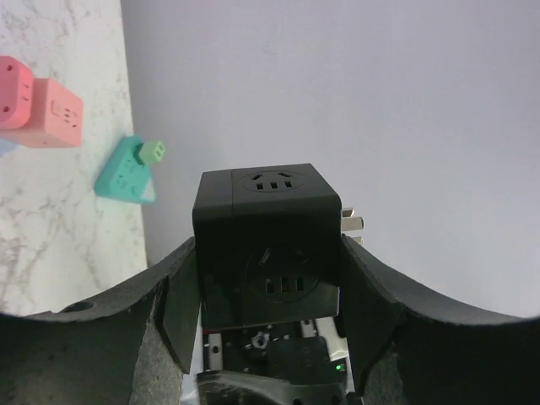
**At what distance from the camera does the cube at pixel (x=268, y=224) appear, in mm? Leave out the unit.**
127

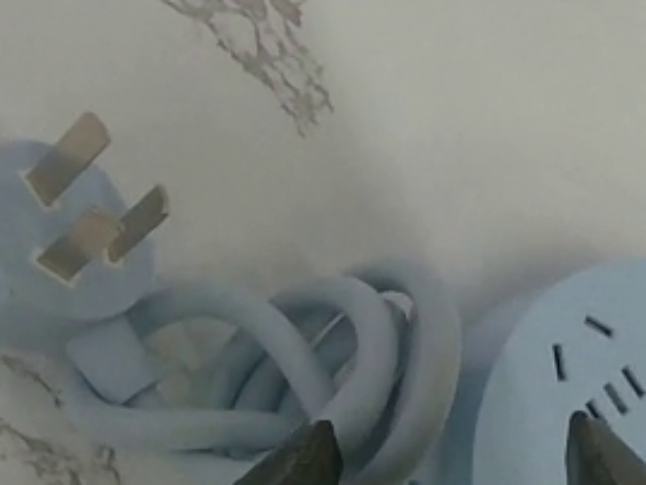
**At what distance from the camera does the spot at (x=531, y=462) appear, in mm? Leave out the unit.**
179

